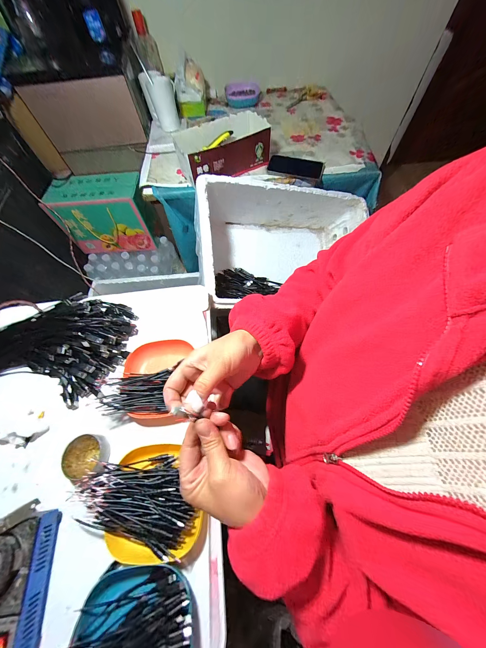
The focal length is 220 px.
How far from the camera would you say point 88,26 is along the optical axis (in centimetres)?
61.3

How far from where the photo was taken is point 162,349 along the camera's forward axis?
1.424 feet

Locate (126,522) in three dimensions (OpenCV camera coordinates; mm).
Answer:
(-163, 279, 311)

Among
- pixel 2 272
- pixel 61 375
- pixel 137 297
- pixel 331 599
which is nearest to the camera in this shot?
pixel 331 599

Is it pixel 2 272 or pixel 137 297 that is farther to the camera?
pixel 2 272

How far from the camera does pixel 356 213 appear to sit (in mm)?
697

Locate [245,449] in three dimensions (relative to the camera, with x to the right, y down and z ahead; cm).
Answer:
(0.3, 15.0, 26.5)

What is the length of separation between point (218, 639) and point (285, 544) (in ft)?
0.776

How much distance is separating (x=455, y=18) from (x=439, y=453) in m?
1.689

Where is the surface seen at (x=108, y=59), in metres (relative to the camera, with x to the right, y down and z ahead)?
(-0.403, -0.794, 0.663)

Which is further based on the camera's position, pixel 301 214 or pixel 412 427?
pixel 301 214

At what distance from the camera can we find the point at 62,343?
1.408ft

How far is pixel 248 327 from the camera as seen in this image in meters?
0.286

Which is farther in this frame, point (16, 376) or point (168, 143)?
point (168, 143)

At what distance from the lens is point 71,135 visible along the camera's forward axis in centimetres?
74.5

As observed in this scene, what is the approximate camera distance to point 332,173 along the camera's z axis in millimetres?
661

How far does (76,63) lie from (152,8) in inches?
12.03

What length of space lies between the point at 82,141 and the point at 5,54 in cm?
29.0

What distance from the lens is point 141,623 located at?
0.275 m

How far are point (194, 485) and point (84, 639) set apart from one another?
0.890 ft

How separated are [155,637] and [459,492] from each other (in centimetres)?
37.7

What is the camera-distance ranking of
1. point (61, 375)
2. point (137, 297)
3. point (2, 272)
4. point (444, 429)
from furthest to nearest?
point (2, 272) > point (137, 297) > point (61, 375) > point (444, 429)

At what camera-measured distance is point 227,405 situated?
0.279 metres
